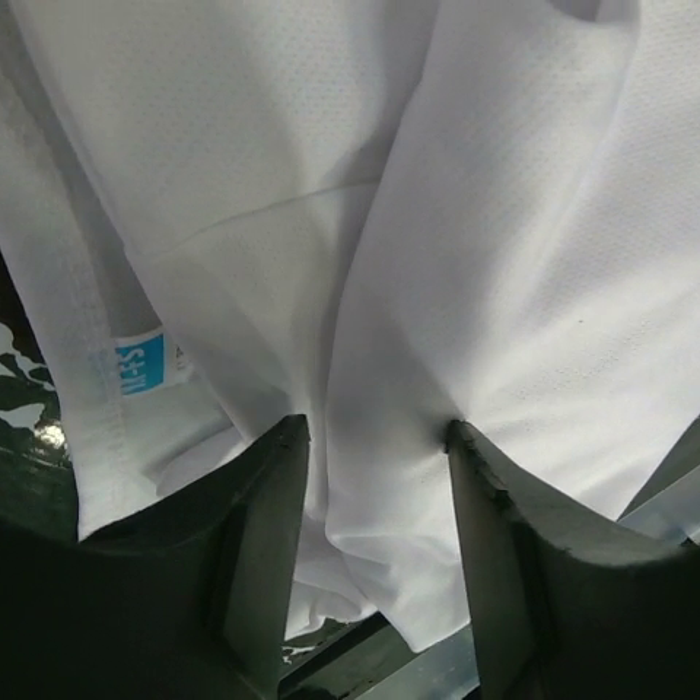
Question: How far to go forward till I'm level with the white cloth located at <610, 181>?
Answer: Close to 1.8 centimeters.

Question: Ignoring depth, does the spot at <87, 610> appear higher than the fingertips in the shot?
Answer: No.

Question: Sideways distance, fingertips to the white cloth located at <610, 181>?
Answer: Roughly 4.6 centimeters right for the white cloth located at <610, 181>.

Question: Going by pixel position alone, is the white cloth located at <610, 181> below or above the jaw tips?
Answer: In the picture, the white cloth located at <610, 181> is above the jaw tips.

